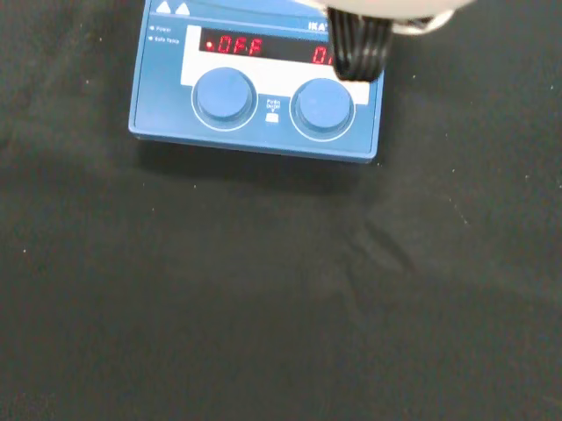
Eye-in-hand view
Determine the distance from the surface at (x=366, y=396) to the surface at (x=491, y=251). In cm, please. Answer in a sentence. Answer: The surface at (x=491, y=251) lies at a distance from the surface at (x=366, y=396) of about 12.5 cm.
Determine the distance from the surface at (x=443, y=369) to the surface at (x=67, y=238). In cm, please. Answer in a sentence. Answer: The surface at (x=67, y=238) lies at a distance from the surface at (x=443, y=369) of about 23.6 cm.
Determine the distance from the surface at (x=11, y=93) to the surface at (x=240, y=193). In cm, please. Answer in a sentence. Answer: The surface at (x=240, y=193) lies at a distance from the surface at (x=11, y=93) of about 17.3 cm.
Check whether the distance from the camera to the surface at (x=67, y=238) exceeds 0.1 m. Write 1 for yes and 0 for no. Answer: 1
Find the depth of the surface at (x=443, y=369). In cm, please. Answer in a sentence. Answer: The surface at (x=443, y=369) lies at roughly 31.0 cm from the camera.
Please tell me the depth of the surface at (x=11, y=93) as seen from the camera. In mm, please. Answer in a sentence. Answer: Seen from the camera, the surface at (x=11, y=93) lies at a depth of 371 mm.
